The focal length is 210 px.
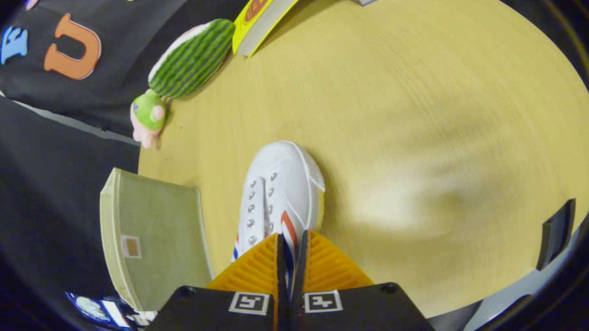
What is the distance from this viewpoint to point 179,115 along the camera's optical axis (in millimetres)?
521

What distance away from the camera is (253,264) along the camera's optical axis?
4.16 inches

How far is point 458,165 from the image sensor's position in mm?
161

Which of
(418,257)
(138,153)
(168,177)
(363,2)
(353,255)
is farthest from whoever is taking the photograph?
(138,153)

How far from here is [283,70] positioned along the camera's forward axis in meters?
0.323

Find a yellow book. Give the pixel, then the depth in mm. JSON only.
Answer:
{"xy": [270, 6], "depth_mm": 279}

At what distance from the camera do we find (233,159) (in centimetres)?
34.1

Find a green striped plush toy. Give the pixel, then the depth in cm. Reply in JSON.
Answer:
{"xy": [187, 61], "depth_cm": 38.8}

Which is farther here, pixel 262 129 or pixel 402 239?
pixel 262 129

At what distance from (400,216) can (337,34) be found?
0.311m

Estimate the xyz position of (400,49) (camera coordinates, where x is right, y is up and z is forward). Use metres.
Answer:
(0.142, 0.169, 0.211)

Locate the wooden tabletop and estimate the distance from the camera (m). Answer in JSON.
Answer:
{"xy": [420, 124], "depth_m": 0.190}

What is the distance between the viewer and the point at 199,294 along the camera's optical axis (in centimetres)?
6.5

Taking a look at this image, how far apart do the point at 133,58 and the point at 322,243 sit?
2.805 feet

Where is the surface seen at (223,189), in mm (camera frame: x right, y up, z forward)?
(-118, -48, 340)

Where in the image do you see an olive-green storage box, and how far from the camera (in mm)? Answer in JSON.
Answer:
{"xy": [150, 237], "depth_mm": 256}

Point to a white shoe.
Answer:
(280, 198)

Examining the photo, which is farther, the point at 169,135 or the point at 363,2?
the point at 169,135

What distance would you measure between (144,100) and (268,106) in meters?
0.472

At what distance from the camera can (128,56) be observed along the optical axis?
48.0cm

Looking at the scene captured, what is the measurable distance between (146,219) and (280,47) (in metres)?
0.420

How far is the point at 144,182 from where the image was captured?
28.6 cm
